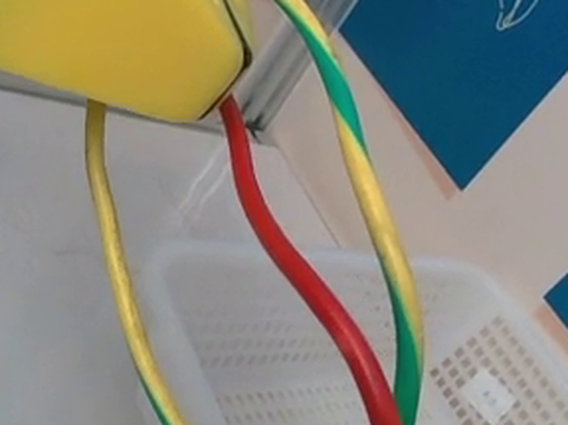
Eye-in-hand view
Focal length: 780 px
Query: Okay, how far behind the spot at pixel [163, 103] does the spot at pixel [448, 352] sit (cm)?
Result: 53.7 cm more distance.
Query: Of the white baskets at [523, 392] and the spot at pixel [430, 163], which is a longer way from the camera?
Result: The spot at pixel [430, 163], it's more distant.
Query: Between the white baskets at [523, 392] and the spot at pixel [430, 163], what's the distance (cm)?
Result: That's roughly 23.0 cm.
Query: So how far away from us is the spot at pixel [327, 26] in this picture (cm)?
Result: I'd say 83.9 cm.
Query: Work out how far the spot at pixel [535, 174] is from the camera's viewpoint. [cm]
Result: Close to 64.0 cm.
Query: depth from camera for the spot at pixel [242, 311]
[cm]
Result: Around 50.5 cm.
